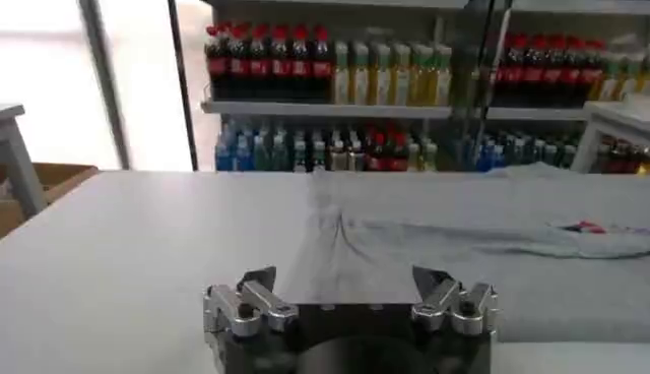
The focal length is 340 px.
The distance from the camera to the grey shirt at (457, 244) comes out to 34.3 cm.
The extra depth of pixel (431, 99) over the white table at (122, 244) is 89.1 cm.
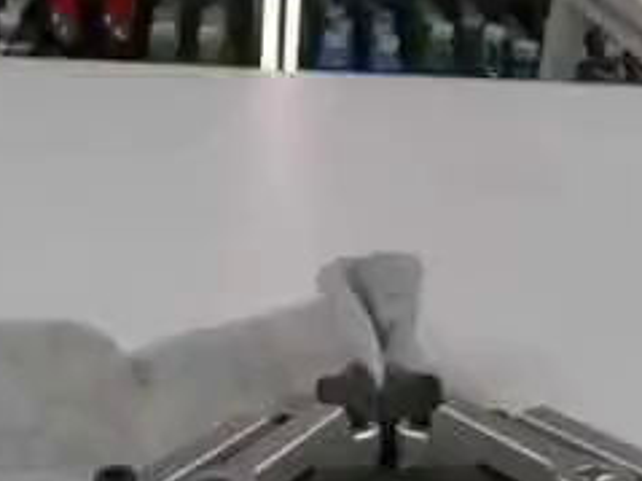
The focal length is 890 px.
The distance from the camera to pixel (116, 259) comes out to 36.3 cm.
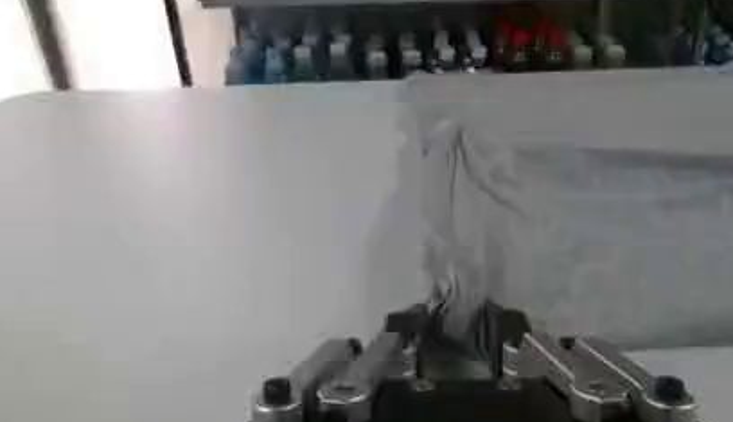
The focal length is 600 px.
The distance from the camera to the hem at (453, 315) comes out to 21.7 cm.
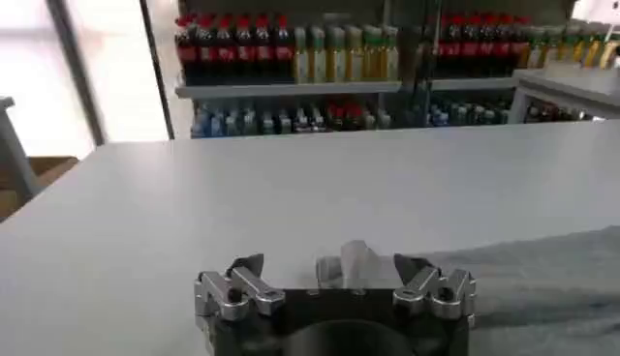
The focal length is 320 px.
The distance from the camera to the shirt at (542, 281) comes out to 26.2 cm.
